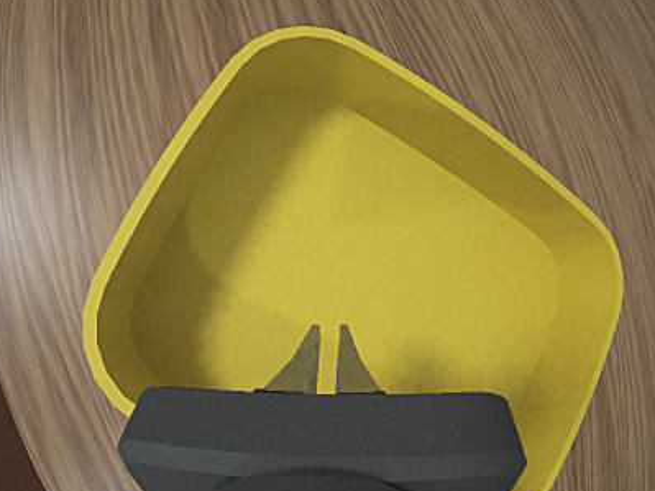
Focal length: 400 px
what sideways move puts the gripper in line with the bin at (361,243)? 1.5 cm to the right.
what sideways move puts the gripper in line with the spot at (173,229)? 10.3 cm to the left.
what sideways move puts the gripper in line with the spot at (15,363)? 21.6 cm to the left.
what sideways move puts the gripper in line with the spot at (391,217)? 3.5 cm to the right.
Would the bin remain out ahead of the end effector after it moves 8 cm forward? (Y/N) Y.
